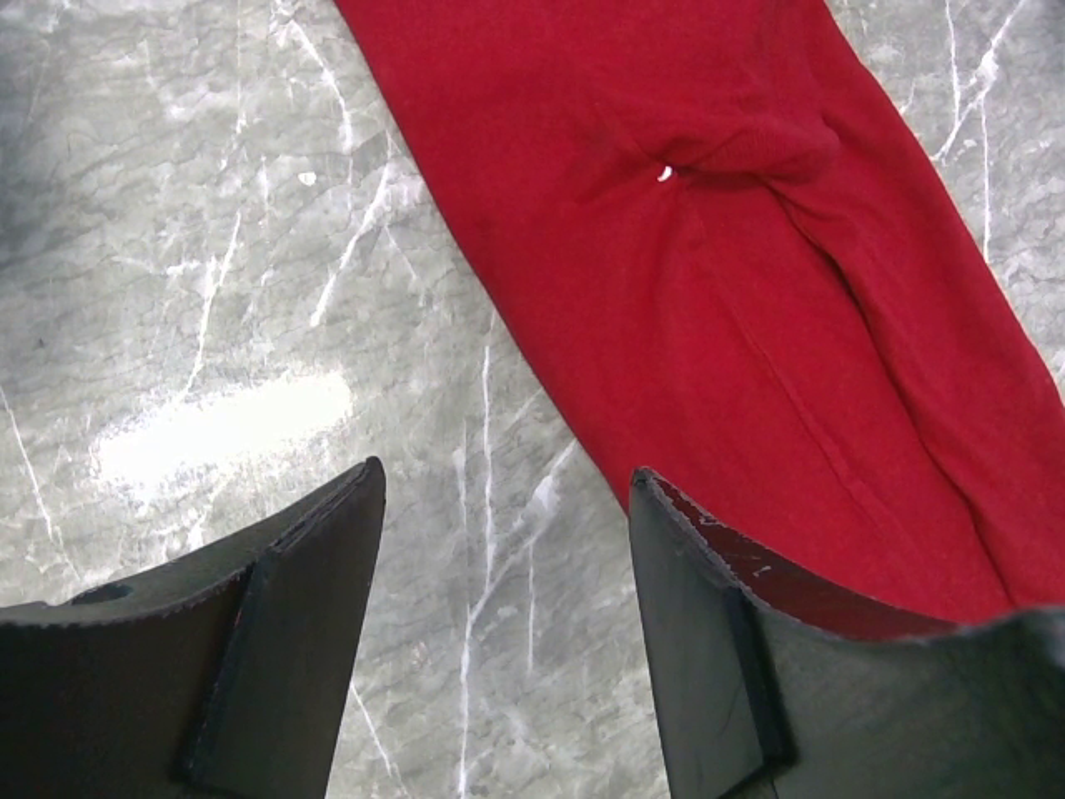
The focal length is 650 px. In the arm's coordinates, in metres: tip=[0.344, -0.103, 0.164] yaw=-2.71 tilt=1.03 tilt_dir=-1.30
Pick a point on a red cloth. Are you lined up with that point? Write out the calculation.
Red cloth: at (771, 323)
Going straight down, the gripper lands at: (435, 484)
Offset right in the picture ≈ 0.169 m
Offset up in the picture ≈ 0.084 m
Picture right, in the arm's axes = (cos(yaw), sin(yaw)) = (cos(-2.71), sin(-2.71)) = (-0.908, -0.418)
Picture up, in the arm's axes = (-sin(yaw), cos(yaw)) = (0.418, -0.908)
Move = offset right · picture right + offset up · picture up = 0.169 · (-0.908, -0.418) + 0.084 · (0.418, -0.908) = (-0.118, -0.147) m
New position = tip + move = (0.344, -0.103) + (-0.118, -0.147) = (0.226, -0.250) m
Distance to move = √((-0.118)² + (-0.147)²) = 0.189 m
Lined up (within 0.02 m)? 0.189 ≥ 0.02, so no
